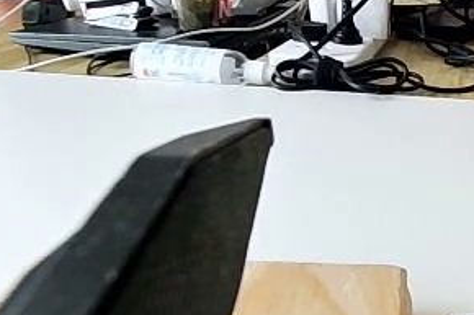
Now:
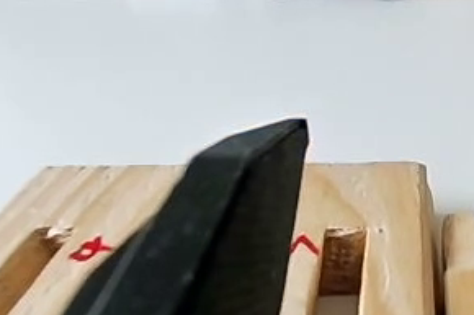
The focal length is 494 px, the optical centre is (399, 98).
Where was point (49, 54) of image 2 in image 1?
[59, 138]
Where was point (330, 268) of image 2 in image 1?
out of view
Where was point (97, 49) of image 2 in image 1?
[105, 135]
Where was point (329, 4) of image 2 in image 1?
[325, 100]
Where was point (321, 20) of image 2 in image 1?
[316, 116]
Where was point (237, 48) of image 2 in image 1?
hidden
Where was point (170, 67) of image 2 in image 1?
hidden
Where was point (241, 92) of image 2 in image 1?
hidden
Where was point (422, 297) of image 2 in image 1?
out of view
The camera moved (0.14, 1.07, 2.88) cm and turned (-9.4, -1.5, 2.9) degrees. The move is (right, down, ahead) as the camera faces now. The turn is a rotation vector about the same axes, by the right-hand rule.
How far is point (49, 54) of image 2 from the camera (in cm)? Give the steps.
In image 1: (59, 138)
Lens distortion: small
Corrected for the turn = (59, 138) rotated by (9.4, 1.5, -2.9) degrees = (79, 73)
Parallax in x = 79 - 49 = 30 px
Pixels from centre = 79 - 399 = -320 px
Depth = (focal length * move right - pixels from centre * move ahead) / parallax = (494 * 0.14 - (-320) * 2.88) / 30 = (69.16 - (-921.6)) / 30 = 990.76 / 30 = 33.0 cm
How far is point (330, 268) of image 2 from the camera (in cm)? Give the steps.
In image 1: out of view, so can't triangulate
Depth ~ 14.5 cm
